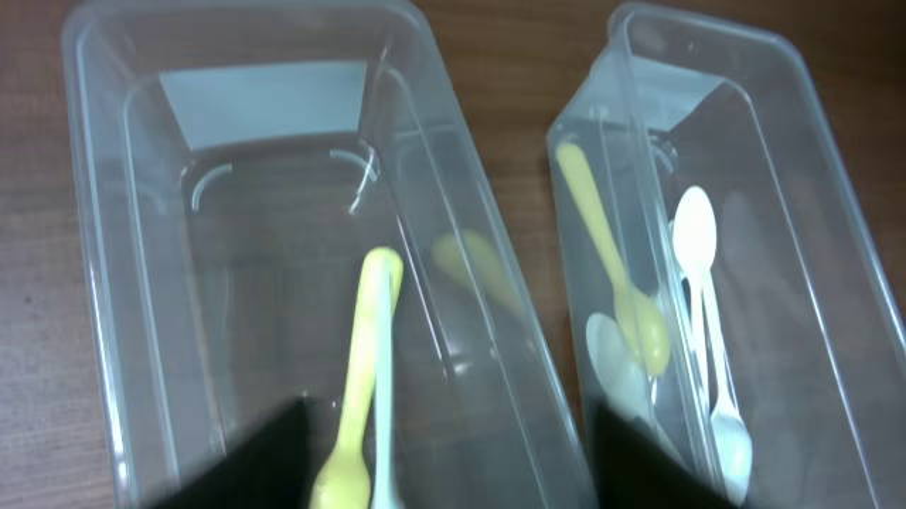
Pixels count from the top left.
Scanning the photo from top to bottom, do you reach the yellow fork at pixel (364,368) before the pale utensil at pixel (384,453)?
Yes.
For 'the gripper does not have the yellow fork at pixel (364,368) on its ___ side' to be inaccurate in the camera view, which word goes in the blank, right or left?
Left.
